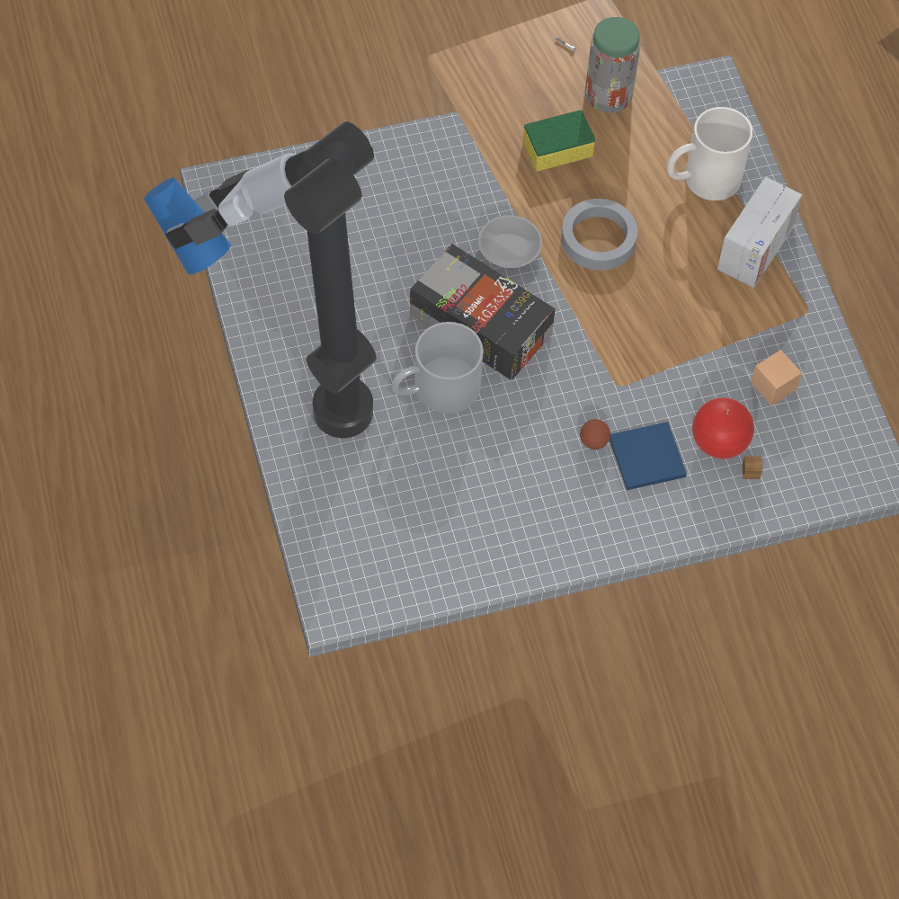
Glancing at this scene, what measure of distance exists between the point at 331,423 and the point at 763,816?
1029 mm

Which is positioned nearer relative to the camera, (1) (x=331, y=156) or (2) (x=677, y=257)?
(1) (x=331, y=156)

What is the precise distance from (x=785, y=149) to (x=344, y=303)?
160.8 centimetres

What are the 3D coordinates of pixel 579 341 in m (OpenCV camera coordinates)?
(0.175, -0.146, 2.994)

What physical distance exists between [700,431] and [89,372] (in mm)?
1319

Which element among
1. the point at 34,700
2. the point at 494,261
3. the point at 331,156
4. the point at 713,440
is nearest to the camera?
the point at 331,156

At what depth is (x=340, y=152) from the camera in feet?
8.741

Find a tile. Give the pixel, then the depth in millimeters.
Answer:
(647, 456), 2899 millimeters

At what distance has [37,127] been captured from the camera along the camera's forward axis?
4040mm

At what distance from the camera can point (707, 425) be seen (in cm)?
285.8

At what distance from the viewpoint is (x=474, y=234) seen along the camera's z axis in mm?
3076

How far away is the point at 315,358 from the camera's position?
278.0 centimetres

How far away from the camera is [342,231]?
2.567 m

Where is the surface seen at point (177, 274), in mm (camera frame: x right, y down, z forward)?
(-477, -306, 3889)

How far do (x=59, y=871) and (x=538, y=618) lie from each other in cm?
84.8

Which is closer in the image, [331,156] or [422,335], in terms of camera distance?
[331,156]

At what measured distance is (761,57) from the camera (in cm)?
416.1

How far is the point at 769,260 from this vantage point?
3050 millimetres
